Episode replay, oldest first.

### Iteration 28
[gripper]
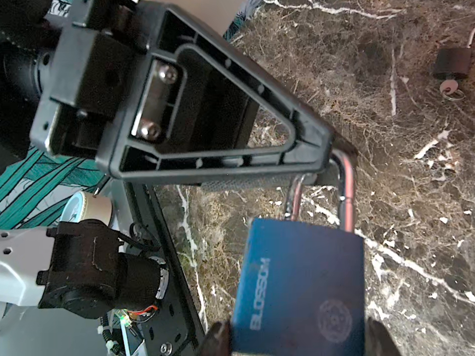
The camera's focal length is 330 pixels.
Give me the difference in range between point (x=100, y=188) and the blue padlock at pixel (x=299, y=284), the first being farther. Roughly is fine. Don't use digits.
Sixty-four centimetres
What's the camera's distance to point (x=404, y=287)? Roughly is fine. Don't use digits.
Twenty-eight centimetres
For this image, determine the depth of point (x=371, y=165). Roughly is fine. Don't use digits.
Thirty-four centimetres

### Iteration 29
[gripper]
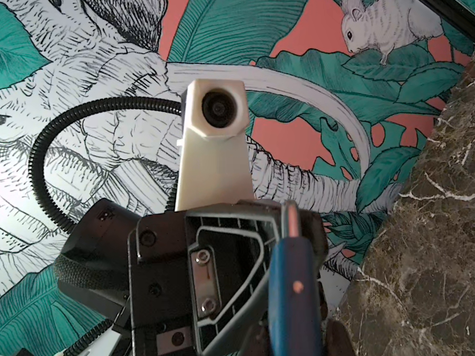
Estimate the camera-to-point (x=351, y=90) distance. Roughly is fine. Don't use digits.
Sixty-six centimetres

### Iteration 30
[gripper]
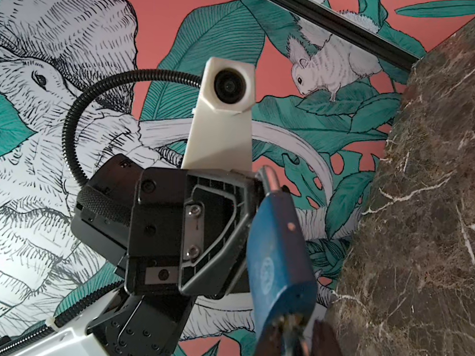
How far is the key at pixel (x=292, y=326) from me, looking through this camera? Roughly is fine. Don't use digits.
Nine centimetres
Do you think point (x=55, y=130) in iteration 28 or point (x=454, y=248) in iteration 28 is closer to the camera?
Point (x=55, y=130) in iteration 28
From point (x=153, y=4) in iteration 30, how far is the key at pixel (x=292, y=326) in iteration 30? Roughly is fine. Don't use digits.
Eighty-two centimetres
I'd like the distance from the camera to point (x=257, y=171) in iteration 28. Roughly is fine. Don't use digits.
Twelve centimetres
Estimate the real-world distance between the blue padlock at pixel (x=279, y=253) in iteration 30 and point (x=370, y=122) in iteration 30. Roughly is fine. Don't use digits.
Seventy-four centimetres
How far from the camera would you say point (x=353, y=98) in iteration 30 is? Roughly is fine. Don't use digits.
Seventy-six centimetres
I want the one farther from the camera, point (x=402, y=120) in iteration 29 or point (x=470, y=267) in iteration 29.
Point (x=402, y=120) in iteration 29
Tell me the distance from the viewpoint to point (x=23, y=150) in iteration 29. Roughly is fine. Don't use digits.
Sixty-eight centimetres
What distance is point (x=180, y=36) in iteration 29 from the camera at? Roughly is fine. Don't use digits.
Sixty-four centimetres
